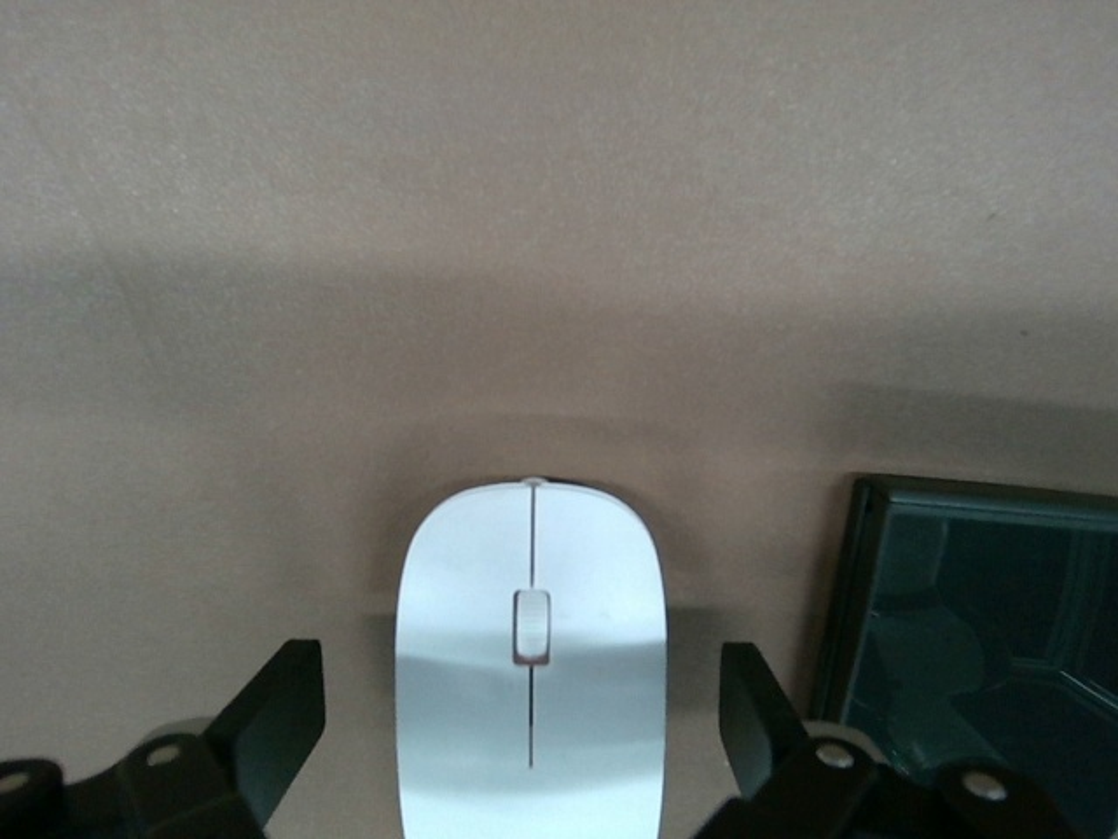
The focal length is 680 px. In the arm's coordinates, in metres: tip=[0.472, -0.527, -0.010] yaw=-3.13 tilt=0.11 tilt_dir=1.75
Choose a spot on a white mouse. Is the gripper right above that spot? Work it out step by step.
White mouse: at (533, 665)
Spot straight below the gripper: (522, 683)
Gap right in the image ≈ 0.004 m
Gap up in the image ≈ 0.021 m
Image right, in the arm's axes = (cos(yaw), sin(yaw)) = (cos(-3.13), sin(-3.13)) = (-1.000, -0.012)
Image up, in the arm's axes = (-sin(yaw), cos(yaw)) = (0.012, -1.000)
Move = gap right * image right + gap up * image up = 0.004 * (-1.000, -0.012) + 0.021 * (0.012, -1.000) = (-0.004, -0.021) m
New position = tip + move = (0.472, -0.527) + (-0.004, -0.021) = (0.468, -0.548) m
Distance to move = sqrt((-0.004)^2 + (-0.021)^2) = 0.021 m
Lined up (within 0.02 m)? 0.021 >= 0.02, so no
